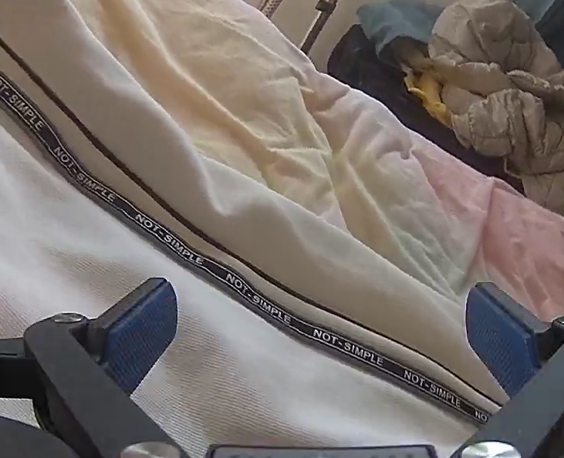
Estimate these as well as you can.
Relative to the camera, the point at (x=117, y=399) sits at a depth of 8 cm.
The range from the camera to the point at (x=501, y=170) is 120 cm.
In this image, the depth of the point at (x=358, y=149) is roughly 46 cm.
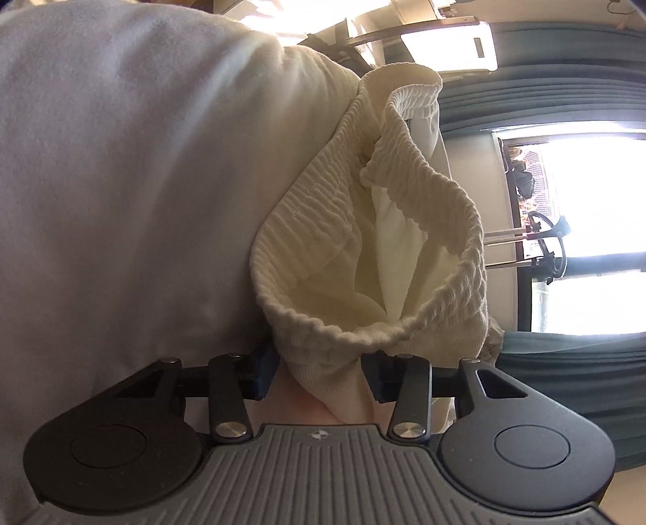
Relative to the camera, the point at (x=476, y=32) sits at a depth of 69 cm.
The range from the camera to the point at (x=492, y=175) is 145 cm.
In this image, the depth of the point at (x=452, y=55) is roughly 88 cm.
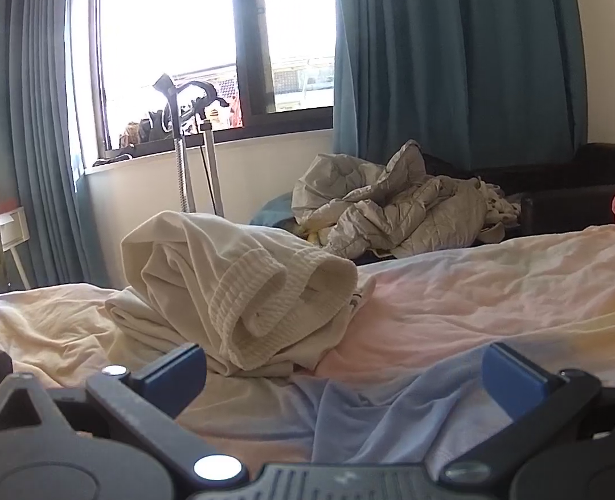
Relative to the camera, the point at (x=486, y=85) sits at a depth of 164 cm.
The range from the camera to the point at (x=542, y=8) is 152 cm.
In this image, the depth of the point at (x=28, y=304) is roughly 62 cm.
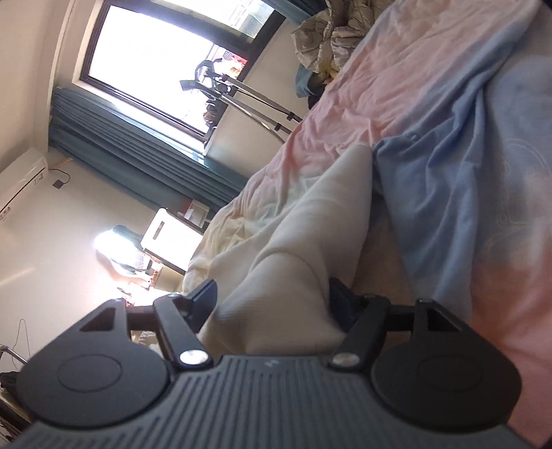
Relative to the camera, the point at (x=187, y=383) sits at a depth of 5 cm.
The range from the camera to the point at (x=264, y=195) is 48 cm.
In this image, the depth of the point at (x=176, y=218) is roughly 154 cm.
